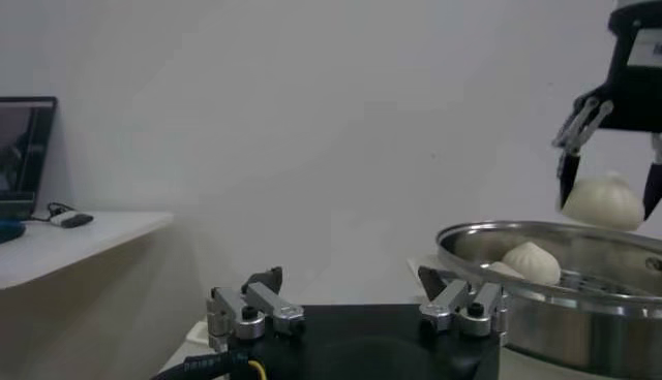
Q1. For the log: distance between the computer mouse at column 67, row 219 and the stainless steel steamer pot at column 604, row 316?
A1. About 0.761 metres

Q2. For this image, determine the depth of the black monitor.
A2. About 0.706 metres

